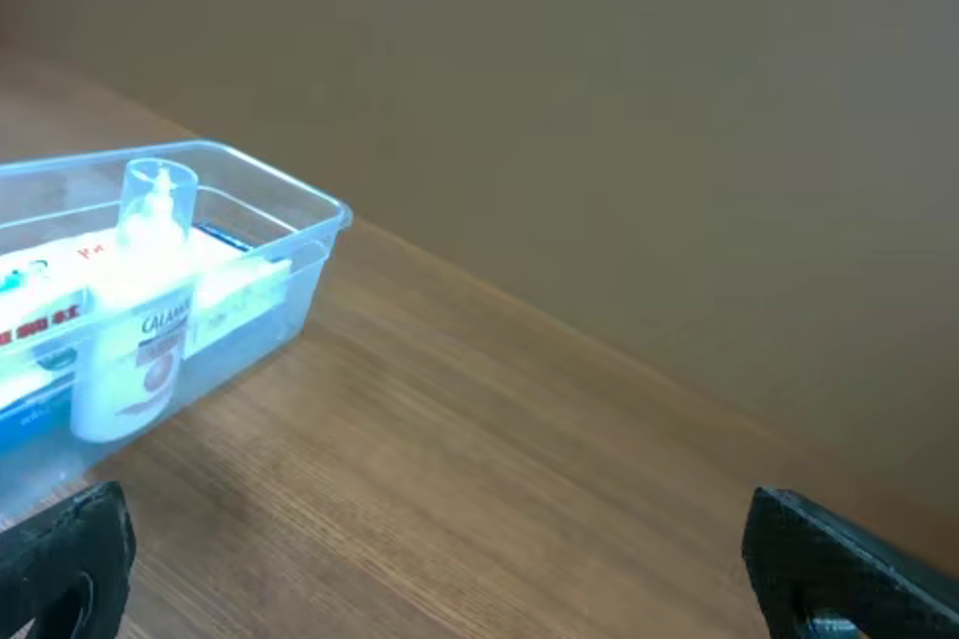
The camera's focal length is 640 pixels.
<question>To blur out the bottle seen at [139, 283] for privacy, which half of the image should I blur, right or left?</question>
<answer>left</answer>
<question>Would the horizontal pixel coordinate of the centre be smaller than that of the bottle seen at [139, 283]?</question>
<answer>no</answer>
